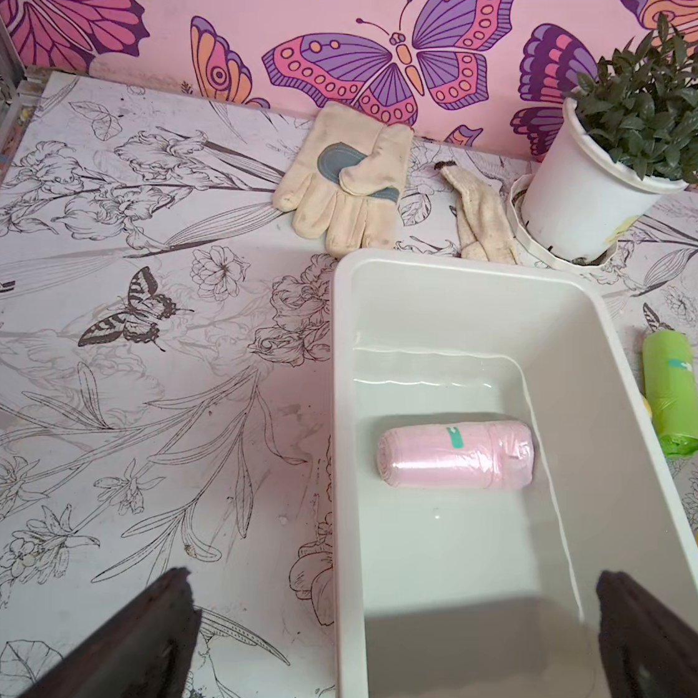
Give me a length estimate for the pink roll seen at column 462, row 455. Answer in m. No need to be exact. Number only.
0.14
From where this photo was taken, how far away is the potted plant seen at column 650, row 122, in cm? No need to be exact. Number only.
40
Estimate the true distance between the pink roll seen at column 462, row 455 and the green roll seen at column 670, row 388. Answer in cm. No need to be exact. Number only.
26
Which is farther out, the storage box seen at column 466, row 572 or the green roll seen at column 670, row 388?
green roll
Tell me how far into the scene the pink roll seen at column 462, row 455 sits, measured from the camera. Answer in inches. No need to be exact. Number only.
14
